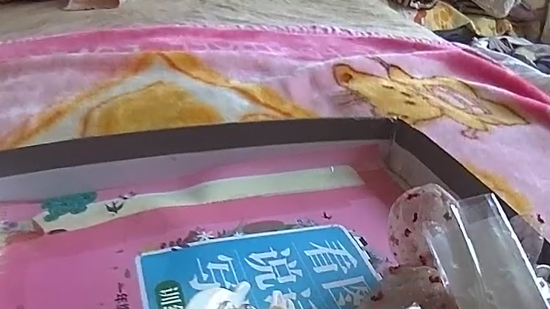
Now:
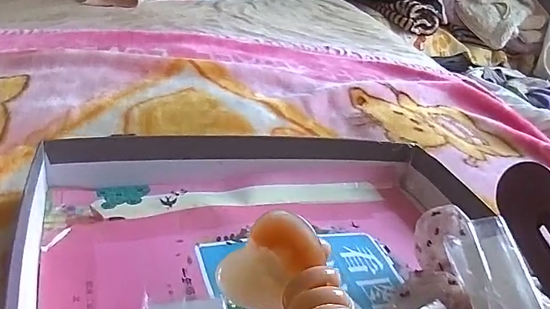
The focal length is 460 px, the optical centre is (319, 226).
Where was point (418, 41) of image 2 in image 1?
[418, 16]
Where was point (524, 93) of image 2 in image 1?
[532, 60]
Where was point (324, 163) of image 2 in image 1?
[293, 148]
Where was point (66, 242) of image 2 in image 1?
[2, 262]
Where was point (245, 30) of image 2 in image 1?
[228, 18]
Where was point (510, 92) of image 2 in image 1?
[518, 60]
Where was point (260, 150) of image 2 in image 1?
[219, 140]
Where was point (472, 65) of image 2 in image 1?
[476, 37]
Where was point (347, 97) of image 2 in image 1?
[330, 74]
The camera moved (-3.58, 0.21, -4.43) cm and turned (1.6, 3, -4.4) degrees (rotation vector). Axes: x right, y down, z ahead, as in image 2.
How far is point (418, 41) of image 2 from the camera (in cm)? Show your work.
In image 1: (418, 16)
Lens distortion: too large to triangulate
Depth by eye ≈ 153.9 cm
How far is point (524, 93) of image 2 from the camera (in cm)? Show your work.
In image 1: (532, 60)
Lens distortion: too large to triangulate
Depth by eye ≈ 140.6 cm
